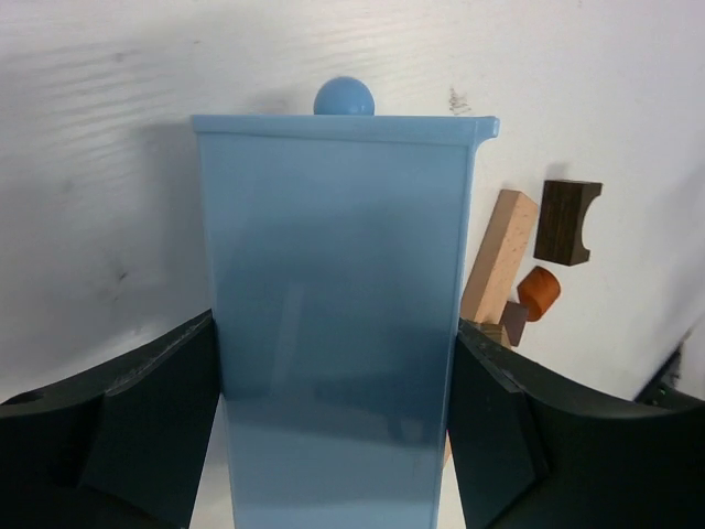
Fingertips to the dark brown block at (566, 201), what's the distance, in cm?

23.5 cm

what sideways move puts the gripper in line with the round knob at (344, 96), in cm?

Right by 0.4 cm

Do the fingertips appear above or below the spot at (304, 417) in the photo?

Above

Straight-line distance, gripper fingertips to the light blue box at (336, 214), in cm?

5.0 cm

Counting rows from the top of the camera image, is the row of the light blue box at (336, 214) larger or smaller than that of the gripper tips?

Smaller

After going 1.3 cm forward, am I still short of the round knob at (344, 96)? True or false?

True

